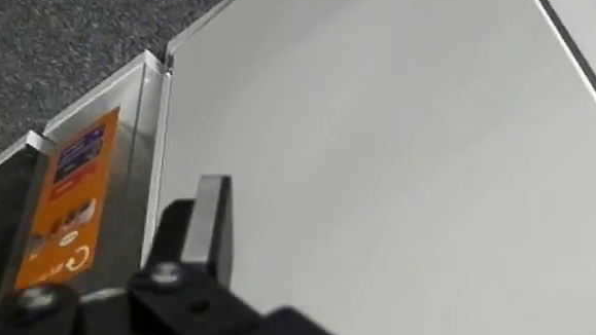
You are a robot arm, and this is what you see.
camera depth of the cabinet door near 395,126: 822 millimeters
depth reading for pixel 345,5: 1036 millimeters
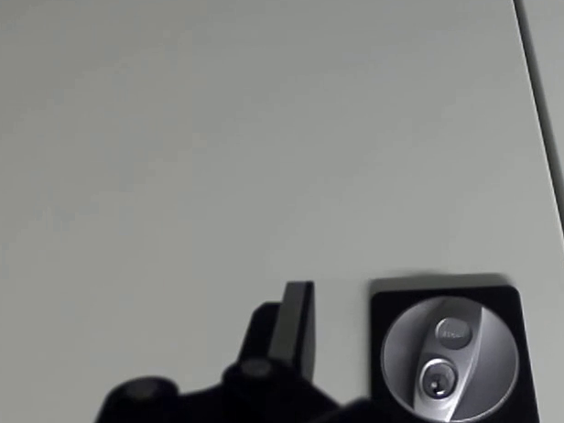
camera depth of the lock handle near 450,361: 321 millimeters
depth reading for pixel 501,332: 336 millimeters
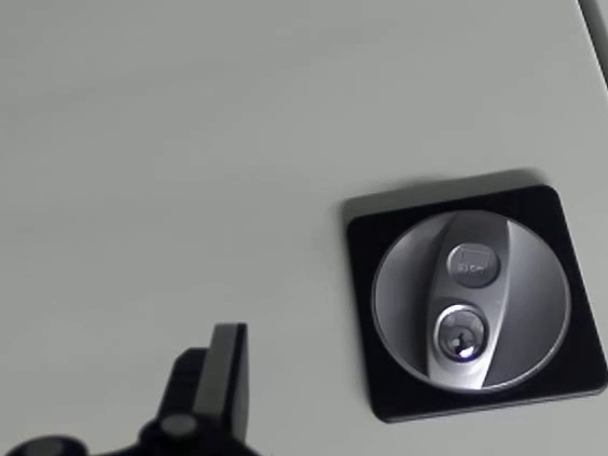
camera depth of pixel 326,180: 324 millimeters
depth reading for the round silver turn-knob lock near 536,304: 280 millimeters
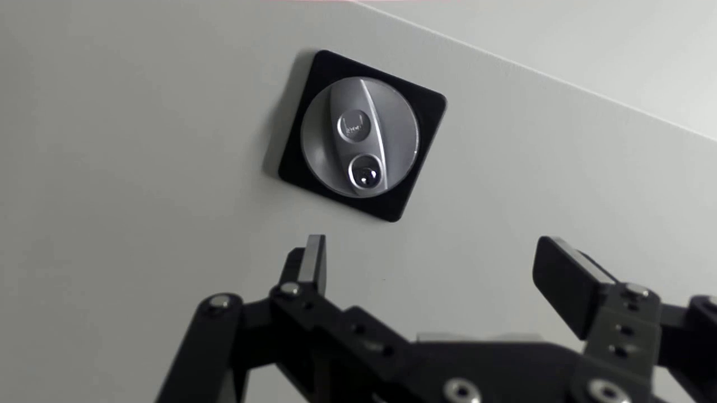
camera depth of the knob near 359,137: 258 millimeters
depth reading for the door near 157,157: 283 millimeters
